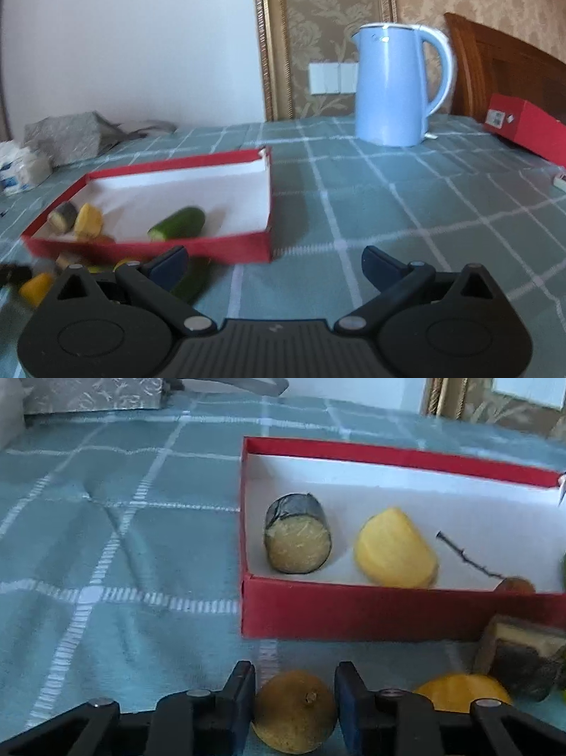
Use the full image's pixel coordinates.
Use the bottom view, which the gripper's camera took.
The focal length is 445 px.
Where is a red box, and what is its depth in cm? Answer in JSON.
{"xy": [358, 612], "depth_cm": 19.2}
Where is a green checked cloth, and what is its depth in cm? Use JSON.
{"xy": [31, 556], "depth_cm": 22.8}
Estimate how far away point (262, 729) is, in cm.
13.3
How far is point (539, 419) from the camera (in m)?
0.75
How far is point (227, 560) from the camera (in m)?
0.25
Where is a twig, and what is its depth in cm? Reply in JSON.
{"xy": [470, 561], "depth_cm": 27.6}
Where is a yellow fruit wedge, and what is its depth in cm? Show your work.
Location: (394, 548)
Endpoints: (367, 576), (422, 535)
Size in the image = sqrt((422 - 367)**2 + (576 - 535)**2) = 69 px
True size ~ 3.8 cm
Distance from the camera = focal length * true size / size in the image = 445 * 3.8 / 69 = 24.5 cm
